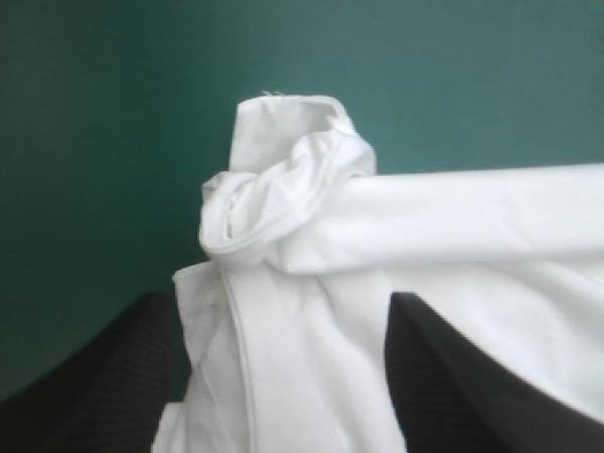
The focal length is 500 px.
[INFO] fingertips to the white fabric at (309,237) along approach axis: 9.3 centimeters.
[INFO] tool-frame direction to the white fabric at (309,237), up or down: Down.
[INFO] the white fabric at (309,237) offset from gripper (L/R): Right: 1.3 centimeters.
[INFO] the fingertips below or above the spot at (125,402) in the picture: Above.
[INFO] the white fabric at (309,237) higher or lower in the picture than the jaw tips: Higher.
